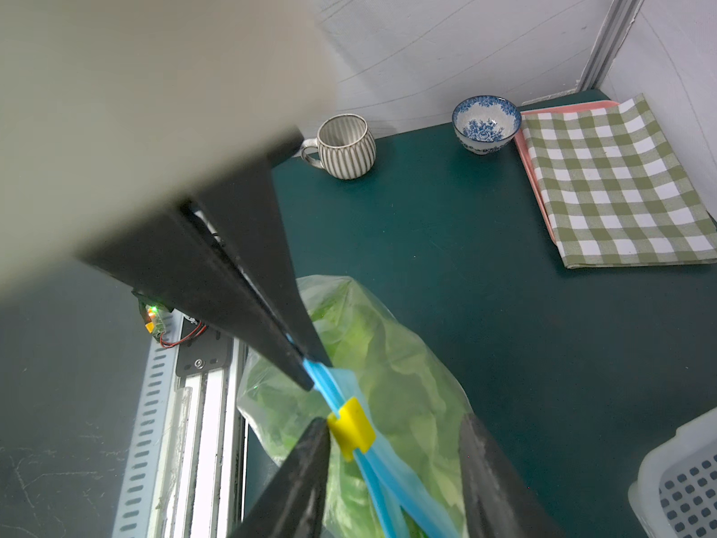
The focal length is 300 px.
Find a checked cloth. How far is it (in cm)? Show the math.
Location: (623, 206)
Edge pixels: (543, 208), (684, 171)
Size in pixels = √((684 - 543)² + (208 - 171)²) = 146 px
Actual size ≈ 24.2 cm
Distance from the camera = focal length × actual size / size in pixels = 300 × 24.2 / 146 = 49.7 cm
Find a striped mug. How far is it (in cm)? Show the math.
Location: (341, 141)
Edge pixels: (321, 125), (365, 173)
Size in pixels = √((365 - 321)² + (173 - 125)²) = 65 px
Actual size ≈ 11.4 cm
Distance from the camera = focal length × actual size / size in pixels = 300 × 11.4 / 65 = 52.6 cm
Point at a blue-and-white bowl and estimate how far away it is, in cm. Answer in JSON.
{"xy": [485, 118], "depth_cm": 58.3}
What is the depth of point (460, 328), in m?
0.426
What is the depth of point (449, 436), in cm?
18.2
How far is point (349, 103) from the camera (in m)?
0.590
